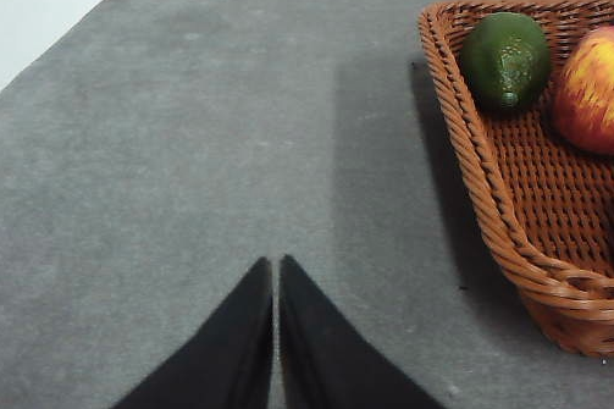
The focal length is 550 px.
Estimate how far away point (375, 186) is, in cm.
33.3
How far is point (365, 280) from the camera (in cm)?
27.1
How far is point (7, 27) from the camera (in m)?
0.774
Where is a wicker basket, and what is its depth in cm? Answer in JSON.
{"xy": [542, 194], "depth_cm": 30.5}
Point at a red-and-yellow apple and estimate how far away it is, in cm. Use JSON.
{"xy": [604, 105], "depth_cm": 30.0}
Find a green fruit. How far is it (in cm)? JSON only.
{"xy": [504, 54], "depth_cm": 35.0}
